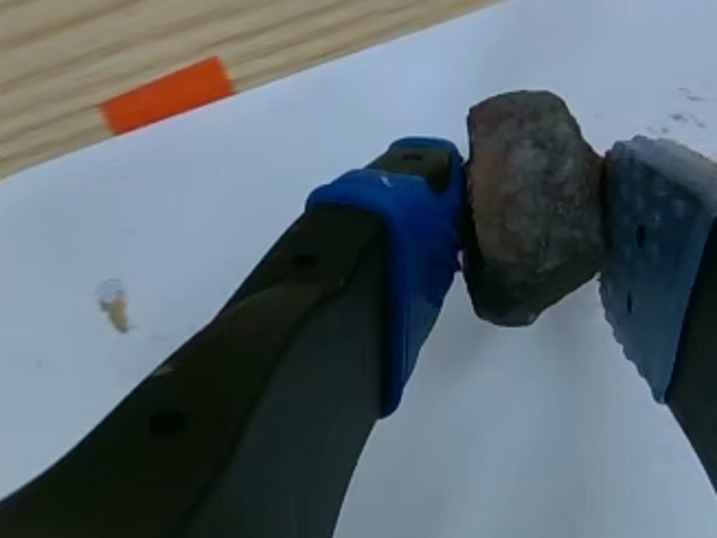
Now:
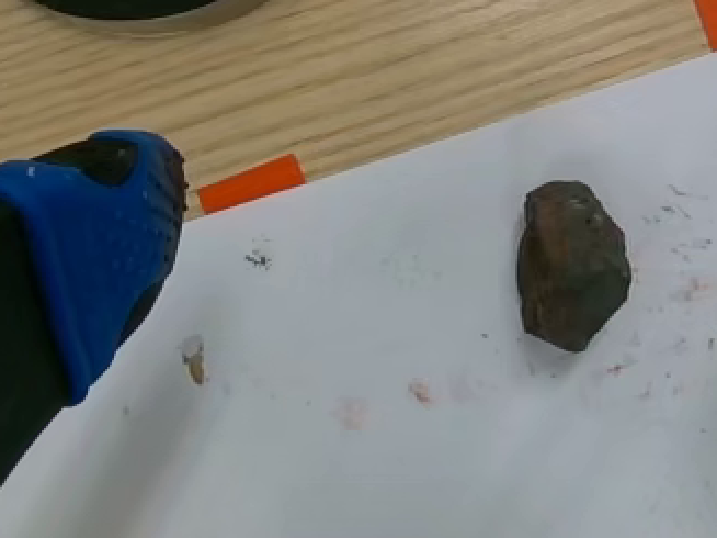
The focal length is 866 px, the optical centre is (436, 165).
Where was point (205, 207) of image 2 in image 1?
[112, 127]
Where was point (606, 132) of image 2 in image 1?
[608, 23]
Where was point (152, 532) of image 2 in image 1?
hidden
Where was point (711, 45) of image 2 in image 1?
out of view
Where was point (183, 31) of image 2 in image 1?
out of view
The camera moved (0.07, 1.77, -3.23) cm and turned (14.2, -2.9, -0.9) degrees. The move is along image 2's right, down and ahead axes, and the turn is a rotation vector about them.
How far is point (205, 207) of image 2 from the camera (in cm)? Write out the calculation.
Match in image 1: (112, 127)
Lens distortion: small
Without the rotation = (112, 127) rotated by (-14.2, 2.9, 0.9) degrees = (155, 338)
Shift in y = 338 - 207 = 131 px
Pixels from centre = 338 - 165 = 173 px
Depth = (focal length * move down - pixels from centre * move ahead) / shift = (866 * 1.77 - 173 * (-3.23)) / 131 = (1532.82 - (-558.79)) / 131 = 2091.61 / 131 = 16.0 cm
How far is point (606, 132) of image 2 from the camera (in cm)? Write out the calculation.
Match in image 1: (608, 23)
Lens distortion: small
Without the rotation = (608, 23) rotated by (-14.2, 2.9, 0.9) degrees = (653, 242)
Shift in y = 242 - 132 = 110 px
Pixels from centre = 242 - 165 = 77 px
Depth = (focal length * move down - pixels from centre * move ahead) / shift = (866 * 1.77 - 77 * (-3.23)) / 110 = (1532.82 - (-248.71)) / 110 = 1781.53 / 110 = 16.2 cm
